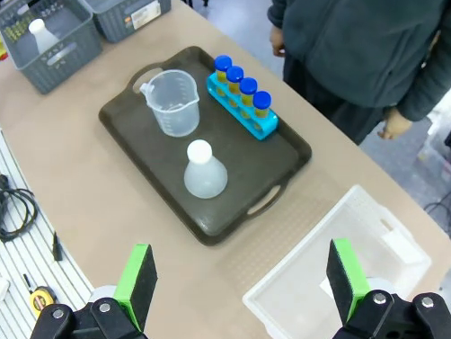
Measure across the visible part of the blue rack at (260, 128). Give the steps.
Real size: about 17.4 cm
Opposite edges: (211, 75), (272, 131)
Size in pixels = sqrt((272 - 211)^2 + (131 - 75)^2) = 83 px
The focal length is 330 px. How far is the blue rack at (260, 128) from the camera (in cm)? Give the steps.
Distance from the camera = focal length * real size / size in pixels = 330 * 17.4 / 83 = 69.2 cm
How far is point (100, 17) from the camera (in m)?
0.679
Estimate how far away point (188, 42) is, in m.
0.784
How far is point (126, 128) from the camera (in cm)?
68.2
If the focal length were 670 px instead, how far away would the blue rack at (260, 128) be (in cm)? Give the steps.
Distance from the camera = focal length * real size / size in pixels = 670 * 17.4 / 83 = 140.5 cm
